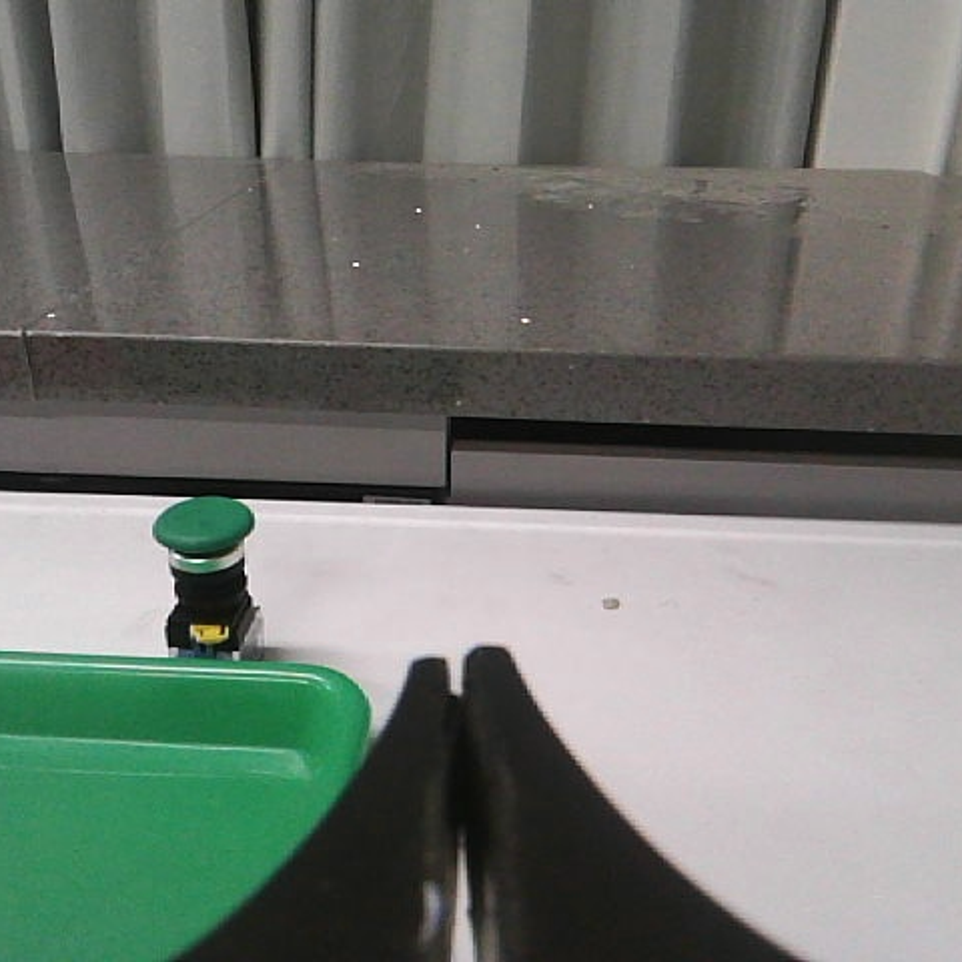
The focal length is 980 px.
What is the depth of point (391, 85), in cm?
95.9
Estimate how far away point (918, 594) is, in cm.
48.2
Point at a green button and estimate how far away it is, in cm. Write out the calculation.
Pixel: (201, 526)
Edge pixels: (155, 525), (253, 525)
Size in the image = 253 − 155 = 98 px
True size ≈ 3.7 cm
Distance from the camera = focal length × true size / size in the image = 980 × 3.7 / 98 = 37.0 cm
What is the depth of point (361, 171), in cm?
94.7
